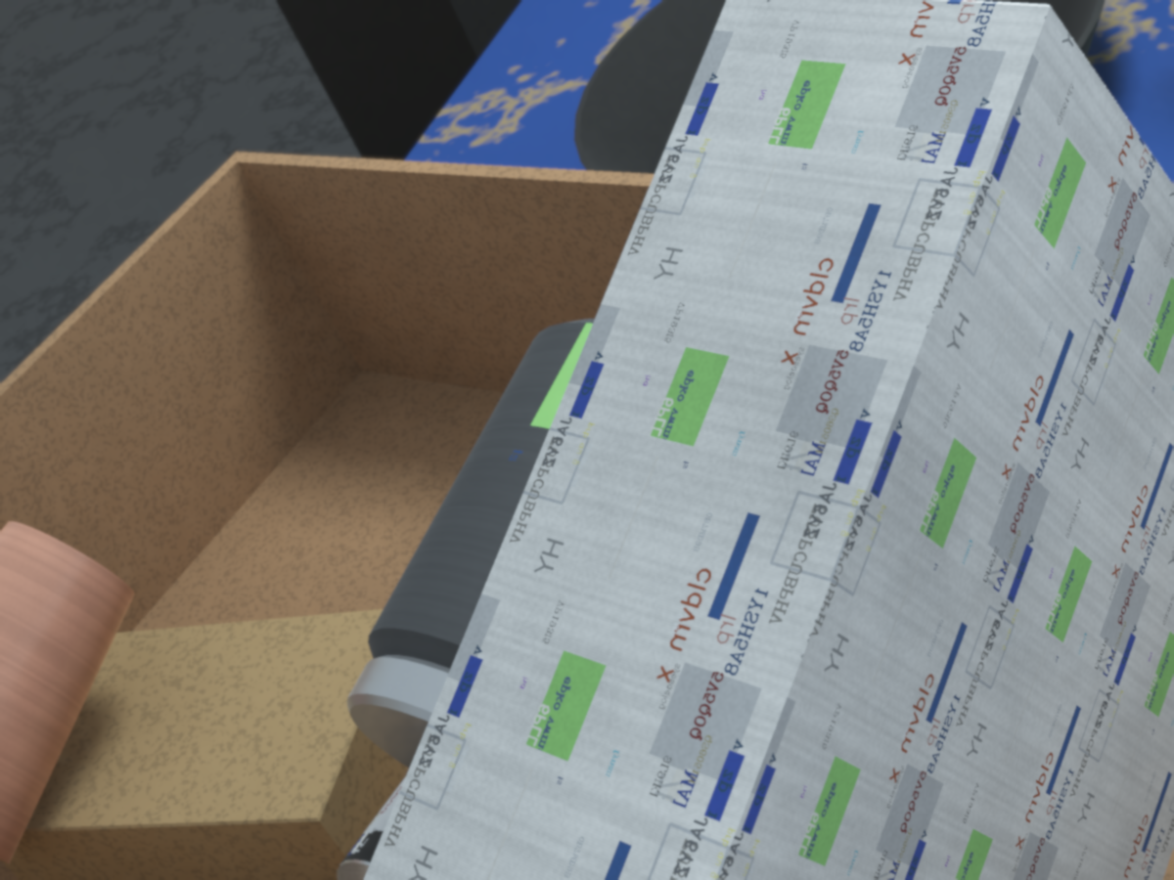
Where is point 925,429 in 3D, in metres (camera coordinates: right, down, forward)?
(0.052, -0.002, 0.298)

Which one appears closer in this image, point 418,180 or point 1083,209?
point 1083,209

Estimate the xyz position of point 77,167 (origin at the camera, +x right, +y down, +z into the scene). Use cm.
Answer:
(-92.1, -49.3, 350.0)

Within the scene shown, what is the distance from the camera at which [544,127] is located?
3.204ft

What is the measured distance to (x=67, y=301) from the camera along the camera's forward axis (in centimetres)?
312.2

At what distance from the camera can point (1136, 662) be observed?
0.376m

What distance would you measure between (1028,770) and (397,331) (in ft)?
1.687

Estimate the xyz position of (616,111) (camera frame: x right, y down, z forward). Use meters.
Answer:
(0.014, -0.152, 0.896)

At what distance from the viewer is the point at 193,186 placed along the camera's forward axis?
3259 mm

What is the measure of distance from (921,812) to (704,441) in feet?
0.239

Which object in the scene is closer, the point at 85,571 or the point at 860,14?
the point at 860,14

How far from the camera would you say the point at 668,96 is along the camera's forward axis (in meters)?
0.918

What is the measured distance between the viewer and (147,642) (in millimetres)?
721

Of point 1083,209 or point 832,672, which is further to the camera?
point 1083,209

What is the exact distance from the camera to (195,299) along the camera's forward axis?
792mm

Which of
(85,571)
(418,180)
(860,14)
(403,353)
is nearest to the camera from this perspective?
(860,14)

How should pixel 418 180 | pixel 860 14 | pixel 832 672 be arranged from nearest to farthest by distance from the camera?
pixel 832 672 < pixel 860 14 < pixel 418 180

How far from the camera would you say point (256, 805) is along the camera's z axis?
0.633 meters

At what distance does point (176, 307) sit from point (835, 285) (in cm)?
52.3

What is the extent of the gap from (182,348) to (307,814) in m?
0.244

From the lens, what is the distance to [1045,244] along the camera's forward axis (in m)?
0.316
